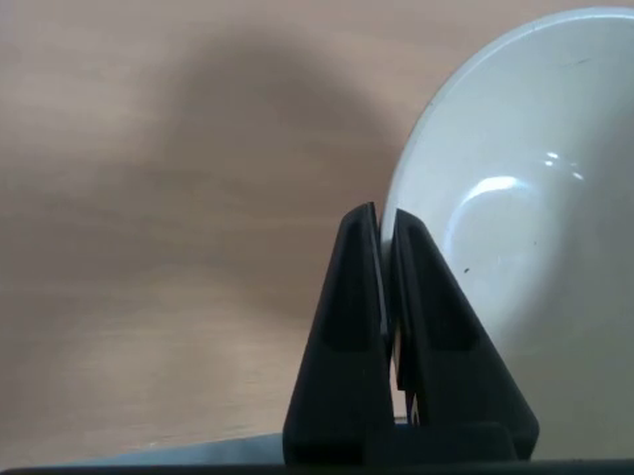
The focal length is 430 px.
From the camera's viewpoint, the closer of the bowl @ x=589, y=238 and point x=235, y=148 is the bowl @ x=589, y=238.
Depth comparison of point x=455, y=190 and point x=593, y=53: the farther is point x=455, y=190.
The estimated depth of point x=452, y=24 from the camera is 29.0 centimetres.
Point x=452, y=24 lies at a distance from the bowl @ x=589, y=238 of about 20.1 centimetres.
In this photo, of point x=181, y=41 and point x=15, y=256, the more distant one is point x=181, y=41.
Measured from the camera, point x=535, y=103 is 13.4 centimetres away.
